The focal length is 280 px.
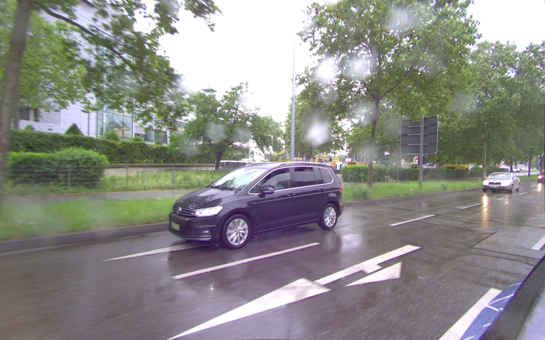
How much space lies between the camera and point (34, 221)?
652 cm

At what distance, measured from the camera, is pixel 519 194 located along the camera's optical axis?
17.9m

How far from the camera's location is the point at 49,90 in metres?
27.0

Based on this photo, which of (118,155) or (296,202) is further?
(118,155)

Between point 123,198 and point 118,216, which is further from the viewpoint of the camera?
point 123,198

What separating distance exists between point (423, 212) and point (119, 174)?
61.3 feet

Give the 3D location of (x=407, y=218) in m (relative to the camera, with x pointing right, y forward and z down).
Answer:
(4.27, 8.66, 1.55)

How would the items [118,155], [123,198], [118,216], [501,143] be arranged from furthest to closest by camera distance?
[501,143] > [118,155] > [123,198] > [118,216]

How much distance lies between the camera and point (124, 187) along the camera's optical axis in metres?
15.2

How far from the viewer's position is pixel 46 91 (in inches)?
1060

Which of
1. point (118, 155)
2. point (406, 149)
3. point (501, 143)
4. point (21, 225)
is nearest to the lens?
point (21, 225)

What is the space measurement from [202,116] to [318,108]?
12964 mm

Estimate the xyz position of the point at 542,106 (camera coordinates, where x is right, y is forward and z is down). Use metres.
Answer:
(29.23, 30.14, -6.16)

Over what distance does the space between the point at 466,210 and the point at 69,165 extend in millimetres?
17717

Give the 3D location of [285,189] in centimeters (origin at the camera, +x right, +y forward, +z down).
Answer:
(35, 607, 48)

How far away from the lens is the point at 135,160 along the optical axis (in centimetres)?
2534

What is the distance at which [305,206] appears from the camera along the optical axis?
6419 millimetres

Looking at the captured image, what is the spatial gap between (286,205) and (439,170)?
43.7m

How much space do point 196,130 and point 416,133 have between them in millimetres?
18282

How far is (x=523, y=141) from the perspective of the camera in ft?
133

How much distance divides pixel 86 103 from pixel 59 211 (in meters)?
23.8

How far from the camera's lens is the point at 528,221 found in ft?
27.7

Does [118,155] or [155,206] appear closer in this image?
[155,206]
